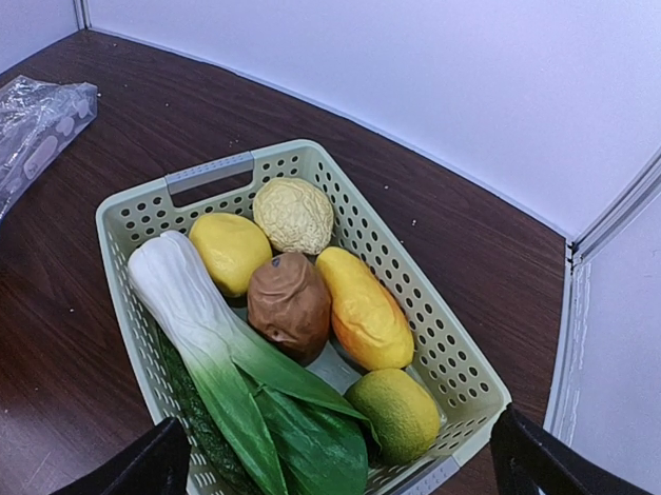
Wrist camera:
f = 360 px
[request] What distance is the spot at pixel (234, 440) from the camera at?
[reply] 19.3 centimetres.
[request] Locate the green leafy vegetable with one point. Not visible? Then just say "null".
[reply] (227, 356)
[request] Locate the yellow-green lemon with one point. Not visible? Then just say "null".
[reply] (395, 413)
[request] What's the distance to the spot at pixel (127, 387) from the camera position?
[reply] 24.8 centimetres.
